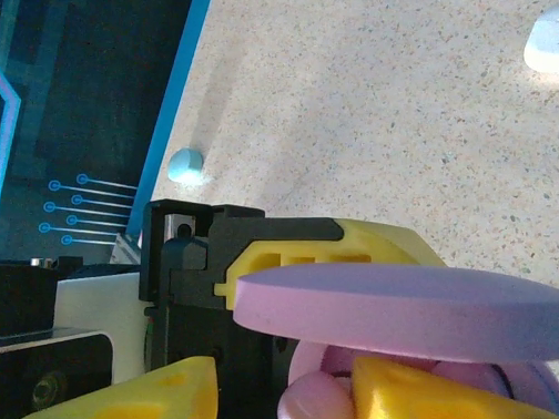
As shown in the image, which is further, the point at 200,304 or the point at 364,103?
the point at 364,103

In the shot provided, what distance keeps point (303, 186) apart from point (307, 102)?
0.311ft

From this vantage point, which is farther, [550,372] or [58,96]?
[58,96]

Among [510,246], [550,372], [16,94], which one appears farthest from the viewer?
[16,94]

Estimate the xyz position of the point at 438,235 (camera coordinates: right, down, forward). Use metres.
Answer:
(0.131, 0.021, 0.355)

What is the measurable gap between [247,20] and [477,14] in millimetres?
320

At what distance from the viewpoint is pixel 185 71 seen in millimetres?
703

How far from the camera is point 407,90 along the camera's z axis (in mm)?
394

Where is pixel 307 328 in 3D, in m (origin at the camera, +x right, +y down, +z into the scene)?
(0.004, 0.018, 0.065)

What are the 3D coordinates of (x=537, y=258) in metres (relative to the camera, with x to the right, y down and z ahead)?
(0.181, 0.035, 0.302)

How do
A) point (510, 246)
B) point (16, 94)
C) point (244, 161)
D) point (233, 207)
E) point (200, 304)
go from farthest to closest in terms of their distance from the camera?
point (16, 94) > point (244, 161) > point (510, 246) > point (233, 207) > point (200, 304)

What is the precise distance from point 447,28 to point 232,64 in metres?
0.308

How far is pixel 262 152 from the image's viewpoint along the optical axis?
20.75 inches

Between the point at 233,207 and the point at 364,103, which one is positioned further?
the point at 364,103

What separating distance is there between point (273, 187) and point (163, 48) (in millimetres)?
372

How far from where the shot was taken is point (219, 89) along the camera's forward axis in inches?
24.07

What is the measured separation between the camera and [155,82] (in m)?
0.732

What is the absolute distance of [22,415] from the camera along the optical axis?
0.287 ft

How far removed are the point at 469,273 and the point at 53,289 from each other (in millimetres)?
96

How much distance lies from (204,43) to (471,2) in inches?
16.13

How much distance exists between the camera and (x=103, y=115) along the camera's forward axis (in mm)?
700

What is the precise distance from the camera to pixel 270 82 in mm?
533

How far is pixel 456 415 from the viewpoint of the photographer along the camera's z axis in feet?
0.230
